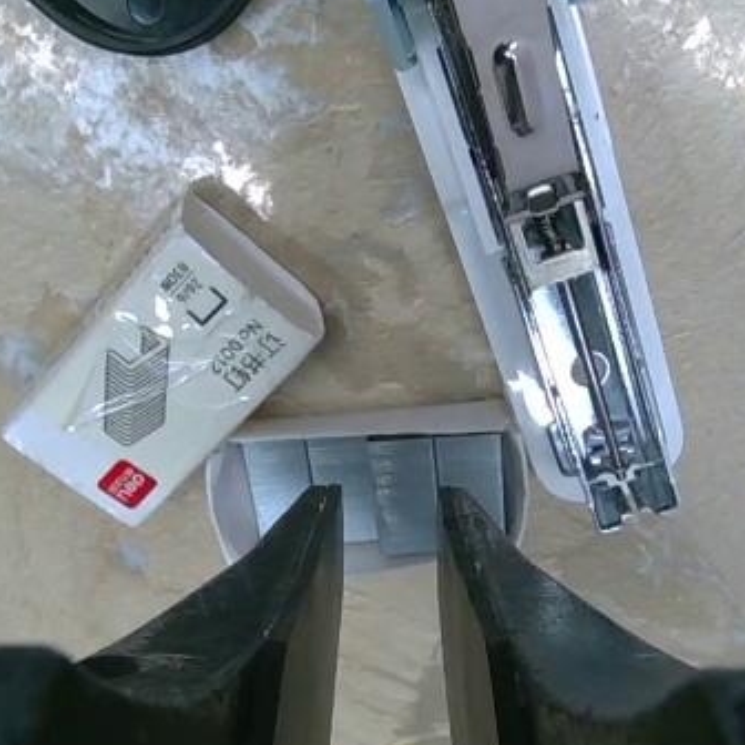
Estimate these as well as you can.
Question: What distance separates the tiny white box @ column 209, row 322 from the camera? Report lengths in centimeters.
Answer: 14.6

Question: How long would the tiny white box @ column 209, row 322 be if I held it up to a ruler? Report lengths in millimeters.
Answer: 56

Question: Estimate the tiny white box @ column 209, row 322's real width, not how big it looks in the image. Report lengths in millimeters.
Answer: 31

